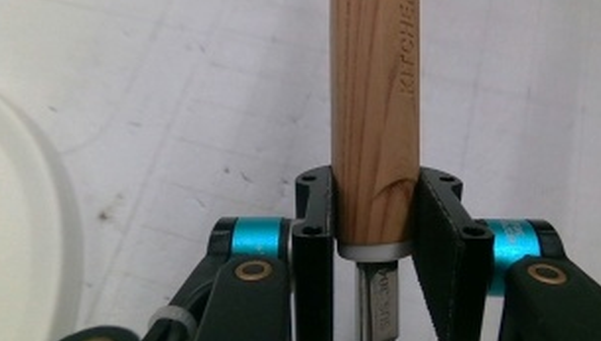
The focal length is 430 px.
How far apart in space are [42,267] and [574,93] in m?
0.23

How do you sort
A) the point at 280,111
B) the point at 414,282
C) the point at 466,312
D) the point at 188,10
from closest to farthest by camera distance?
the point at 466,312 → the point at 414,282 → the point at 280,111 → the point at 188,10

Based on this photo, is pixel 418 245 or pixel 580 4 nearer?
pixel 418 245

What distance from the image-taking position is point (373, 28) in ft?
0.27

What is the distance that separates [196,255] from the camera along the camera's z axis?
171mm

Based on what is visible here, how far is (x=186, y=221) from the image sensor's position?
6.92 inches

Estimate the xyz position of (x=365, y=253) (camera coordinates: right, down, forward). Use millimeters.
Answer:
(13, 16, 83)

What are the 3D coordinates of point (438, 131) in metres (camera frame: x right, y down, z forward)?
(0.060, -0.017, 0.183)

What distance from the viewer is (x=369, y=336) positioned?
8.5 cm

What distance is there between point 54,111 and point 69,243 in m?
0.06

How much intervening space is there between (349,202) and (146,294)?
0.374 feet

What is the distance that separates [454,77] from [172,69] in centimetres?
12.9

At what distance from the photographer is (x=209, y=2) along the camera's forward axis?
0.21 metres

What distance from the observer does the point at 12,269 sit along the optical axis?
16.3 centimetres

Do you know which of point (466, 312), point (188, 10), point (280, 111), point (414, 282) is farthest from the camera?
point (188, 10)

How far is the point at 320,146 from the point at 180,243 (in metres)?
0.07

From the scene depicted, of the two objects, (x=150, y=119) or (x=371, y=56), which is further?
(x=150, y=119)

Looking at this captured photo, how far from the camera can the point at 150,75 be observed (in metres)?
0.20

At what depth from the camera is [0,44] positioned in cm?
21.3

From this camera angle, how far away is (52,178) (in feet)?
0.58

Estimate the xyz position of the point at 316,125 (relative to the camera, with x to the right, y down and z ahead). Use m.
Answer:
(0.007, -0.020, 0.188)

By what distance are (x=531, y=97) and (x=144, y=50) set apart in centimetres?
17.9

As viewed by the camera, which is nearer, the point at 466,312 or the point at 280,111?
the point at 466,312
